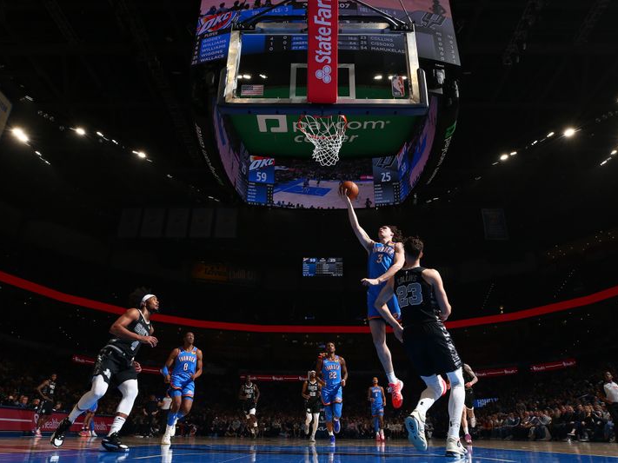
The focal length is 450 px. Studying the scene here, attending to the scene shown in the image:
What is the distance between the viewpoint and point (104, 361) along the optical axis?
5.66m

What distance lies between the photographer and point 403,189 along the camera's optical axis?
13.3m

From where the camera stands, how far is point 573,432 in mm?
14279

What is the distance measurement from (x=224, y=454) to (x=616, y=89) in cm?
1691

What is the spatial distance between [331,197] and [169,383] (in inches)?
312

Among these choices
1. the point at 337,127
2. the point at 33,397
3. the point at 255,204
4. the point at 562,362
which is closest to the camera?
the point at 337,127

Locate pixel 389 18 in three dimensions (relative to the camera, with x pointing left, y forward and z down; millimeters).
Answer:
(-1348, 7517, -3551)

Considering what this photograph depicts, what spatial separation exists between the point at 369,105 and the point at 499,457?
4751mm

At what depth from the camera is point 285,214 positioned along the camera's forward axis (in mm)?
28622

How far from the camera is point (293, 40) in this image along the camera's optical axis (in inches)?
320

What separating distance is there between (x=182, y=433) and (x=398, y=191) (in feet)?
54.8

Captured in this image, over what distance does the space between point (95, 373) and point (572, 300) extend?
25.9m

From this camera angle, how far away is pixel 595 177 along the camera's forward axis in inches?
921

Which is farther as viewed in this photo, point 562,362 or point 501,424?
point 562,362

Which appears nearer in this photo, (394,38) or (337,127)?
(394,38)

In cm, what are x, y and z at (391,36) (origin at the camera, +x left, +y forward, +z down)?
(-145, 791, -343)

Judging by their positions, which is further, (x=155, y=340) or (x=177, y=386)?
(x=177, y=386)

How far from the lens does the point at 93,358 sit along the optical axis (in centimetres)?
2676

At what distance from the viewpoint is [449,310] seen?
4.58 m

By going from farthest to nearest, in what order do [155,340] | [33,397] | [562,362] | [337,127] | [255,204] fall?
[562,362] → [33,397] → [255,204] → [337,127] → [155,340]

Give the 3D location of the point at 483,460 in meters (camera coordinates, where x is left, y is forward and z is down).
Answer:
(-1.70, 4.38, 2.24)

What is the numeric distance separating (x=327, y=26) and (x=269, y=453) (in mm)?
6006

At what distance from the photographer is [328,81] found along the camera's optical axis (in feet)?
20.7
